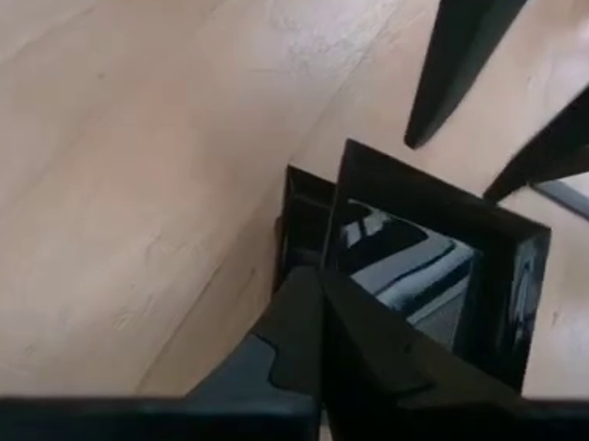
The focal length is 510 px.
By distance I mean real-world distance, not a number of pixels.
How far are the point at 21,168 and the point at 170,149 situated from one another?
0.04 metres

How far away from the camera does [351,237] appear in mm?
128

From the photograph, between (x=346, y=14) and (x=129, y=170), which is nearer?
(x=129, y=170)

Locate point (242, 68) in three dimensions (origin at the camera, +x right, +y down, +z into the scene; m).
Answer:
(-0.016, -0.046, 0.154)

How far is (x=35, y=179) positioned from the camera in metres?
0.11

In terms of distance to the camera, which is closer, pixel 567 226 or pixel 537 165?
pixel 537 165

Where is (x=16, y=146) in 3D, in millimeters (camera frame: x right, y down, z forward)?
(-62, -16, 109)

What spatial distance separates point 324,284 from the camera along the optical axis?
0.09 metres

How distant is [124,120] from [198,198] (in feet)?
0.09

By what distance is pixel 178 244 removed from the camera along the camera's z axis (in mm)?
130

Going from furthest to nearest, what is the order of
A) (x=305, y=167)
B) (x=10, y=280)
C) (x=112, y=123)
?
1. (x=305, y=167)
2. (x=112, y=123)
3. (x=10, y=280)

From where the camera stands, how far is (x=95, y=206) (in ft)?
0.39

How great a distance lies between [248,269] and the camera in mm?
142

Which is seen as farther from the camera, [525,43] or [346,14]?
[525,43]

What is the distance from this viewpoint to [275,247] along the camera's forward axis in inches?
5.90

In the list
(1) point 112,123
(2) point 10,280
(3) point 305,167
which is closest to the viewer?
(2) point 10,280

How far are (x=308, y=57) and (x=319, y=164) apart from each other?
0.04m

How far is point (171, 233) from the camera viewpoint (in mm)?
129

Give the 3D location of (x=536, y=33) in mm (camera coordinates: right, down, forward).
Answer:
(131, -102, 286)

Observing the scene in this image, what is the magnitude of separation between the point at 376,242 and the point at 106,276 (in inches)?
2.58

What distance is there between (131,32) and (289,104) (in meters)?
0.05

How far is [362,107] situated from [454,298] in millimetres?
82

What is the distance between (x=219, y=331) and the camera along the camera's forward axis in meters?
0.13
